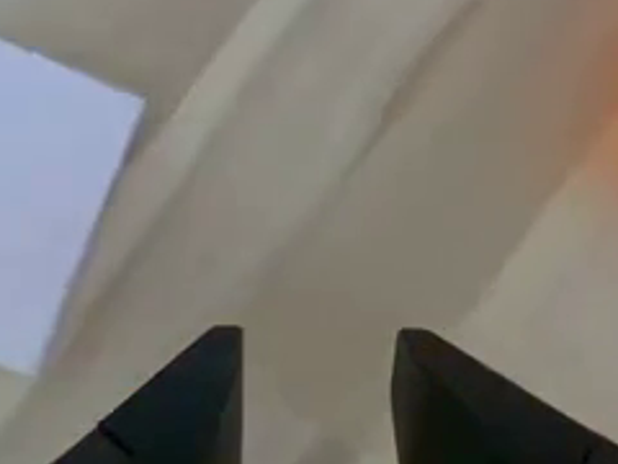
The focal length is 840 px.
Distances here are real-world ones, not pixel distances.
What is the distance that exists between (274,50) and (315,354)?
8.0 centimetres

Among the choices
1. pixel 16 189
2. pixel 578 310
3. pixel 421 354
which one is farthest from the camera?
pixel 578 310

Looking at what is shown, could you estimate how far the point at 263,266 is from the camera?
21.8 cm

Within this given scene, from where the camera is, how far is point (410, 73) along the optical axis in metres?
0.223

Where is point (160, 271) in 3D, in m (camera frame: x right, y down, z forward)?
(-0.039, 0.010, 0.214)

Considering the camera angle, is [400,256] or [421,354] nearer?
[421,354]

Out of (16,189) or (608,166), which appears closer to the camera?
(16,189)

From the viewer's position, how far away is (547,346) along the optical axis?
8.98 inches

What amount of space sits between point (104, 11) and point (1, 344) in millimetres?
89

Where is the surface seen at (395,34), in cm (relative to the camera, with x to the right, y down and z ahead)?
(2.2, -5.2, 22.2)

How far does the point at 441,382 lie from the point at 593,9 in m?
0.173

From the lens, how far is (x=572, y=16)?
0.751 ft

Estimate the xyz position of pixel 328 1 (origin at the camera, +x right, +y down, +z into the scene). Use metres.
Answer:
(0.005, -0.061, 0.220)

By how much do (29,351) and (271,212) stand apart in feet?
0.235

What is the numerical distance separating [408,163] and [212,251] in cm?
5.6

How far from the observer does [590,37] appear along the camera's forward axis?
23.0 cm

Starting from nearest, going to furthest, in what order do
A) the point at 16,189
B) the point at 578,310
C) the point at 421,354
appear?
1. the point at 421,354
2. the point at 16,189
3. the point at 578,310

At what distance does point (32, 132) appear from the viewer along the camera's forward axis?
206 mm

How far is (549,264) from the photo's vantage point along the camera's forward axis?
0.748 feet

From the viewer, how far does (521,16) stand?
8.93 inches

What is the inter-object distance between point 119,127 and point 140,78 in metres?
0.014

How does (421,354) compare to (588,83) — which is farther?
(588,83)

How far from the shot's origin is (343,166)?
220 mm
